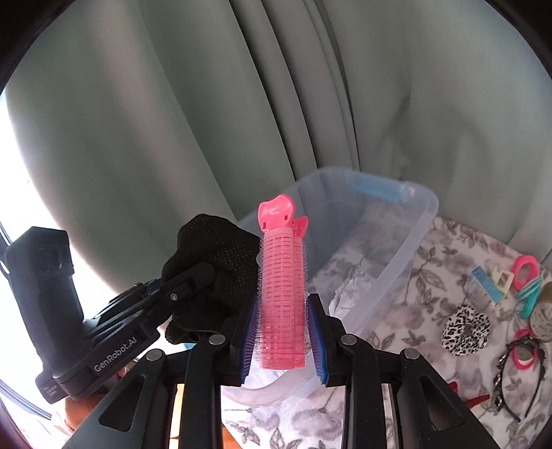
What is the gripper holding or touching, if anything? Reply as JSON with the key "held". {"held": "a long pink object with a grid-like texture"}
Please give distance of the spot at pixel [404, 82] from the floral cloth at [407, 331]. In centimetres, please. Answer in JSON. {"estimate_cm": 40.4}
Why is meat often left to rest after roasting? Resting lets the juices settle back into the meat, so less runs out when it is cut.
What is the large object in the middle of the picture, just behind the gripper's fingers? It is a translucent white plastic bin.
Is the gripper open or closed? Partly closed
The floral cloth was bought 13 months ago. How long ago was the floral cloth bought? The floral cloth was bought 13 months ago.
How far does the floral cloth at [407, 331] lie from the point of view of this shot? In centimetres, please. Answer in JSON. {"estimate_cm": 26.4}
